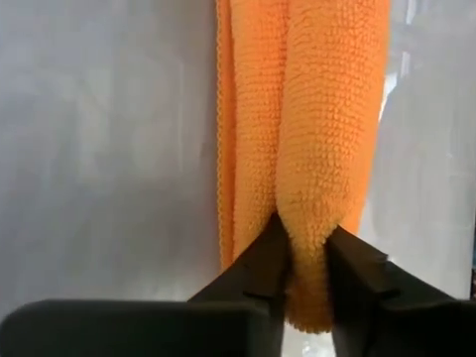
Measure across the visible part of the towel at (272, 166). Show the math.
True size ≈ 4.8 cm
Opposite edges: (217, 166), (369, 166)
Size in the image = 369 − 217 = 152 px
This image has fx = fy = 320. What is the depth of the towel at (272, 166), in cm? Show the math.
Depth = focal length × true size / size in the image = 320 × 4.8 / 152 = 10.1 cm
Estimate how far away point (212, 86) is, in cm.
9.9
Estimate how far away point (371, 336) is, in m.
0.06
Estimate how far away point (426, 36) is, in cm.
16.8
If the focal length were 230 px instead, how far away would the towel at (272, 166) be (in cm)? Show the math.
Depth = focal length × true size / size in the image = 230 × 4.8 / 152 = 7.3 cm
